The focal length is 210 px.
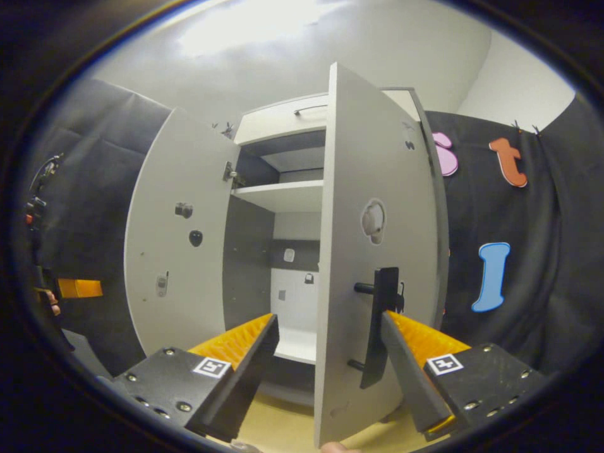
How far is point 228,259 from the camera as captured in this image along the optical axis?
0.49m

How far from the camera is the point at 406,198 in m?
0.24

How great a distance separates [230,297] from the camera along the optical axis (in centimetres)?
48.3

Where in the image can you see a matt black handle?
(380,328)

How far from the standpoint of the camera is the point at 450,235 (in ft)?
1.88

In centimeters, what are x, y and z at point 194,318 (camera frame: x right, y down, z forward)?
(-23.6, 21.6, 34.7)

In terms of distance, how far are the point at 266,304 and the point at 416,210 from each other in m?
0.60

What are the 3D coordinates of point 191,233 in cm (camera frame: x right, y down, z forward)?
(-22.6, 1.4, 36.6)

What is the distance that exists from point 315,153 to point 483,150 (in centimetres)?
71.3

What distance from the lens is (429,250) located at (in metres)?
0.28

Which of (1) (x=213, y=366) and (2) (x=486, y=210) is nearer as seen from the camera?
(1) (x=213, y=366)

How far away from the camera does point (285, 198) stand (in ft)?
1.80

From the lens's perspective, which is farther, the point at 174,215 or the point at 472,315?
the point at 472,315

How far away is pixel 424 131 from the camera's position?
1.103 feet

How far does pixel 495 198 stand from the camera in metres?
0.49

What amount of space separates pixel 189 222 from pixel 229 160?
210mm

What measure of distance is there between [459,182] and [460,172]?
52 millimetres

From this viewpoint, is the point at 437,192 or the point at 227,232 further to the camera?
the point at 227,232
